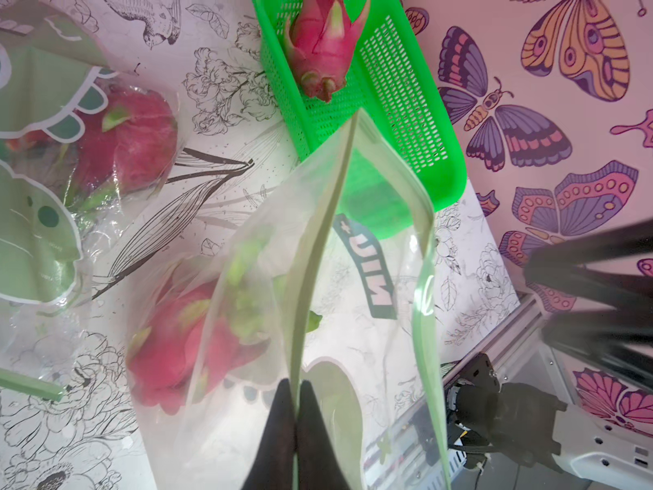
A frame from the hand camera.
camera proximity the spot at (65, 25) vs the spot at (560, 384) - the spot at (65, 25)
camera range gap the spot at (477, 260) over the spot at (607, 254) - 48 cm
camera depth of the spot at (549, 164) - 55 cm
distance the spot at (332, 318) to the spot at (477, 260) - 35 cm
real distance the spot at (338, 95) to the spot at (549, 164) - 41 cm
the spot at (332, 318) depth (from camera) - 42 cm
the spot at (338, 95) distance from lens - 49 cm
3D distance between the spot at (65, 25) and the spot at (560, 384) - 97 cm
